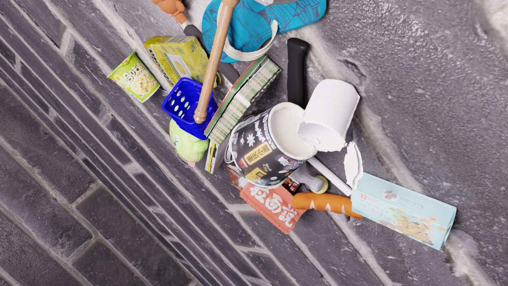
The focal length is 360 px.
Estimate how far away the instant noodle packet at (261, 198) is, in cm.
92.8
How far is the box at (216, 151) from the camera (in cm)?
95.8
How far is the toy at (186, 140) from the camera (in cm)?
93.8
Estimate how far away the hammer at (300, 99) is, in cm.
68.6
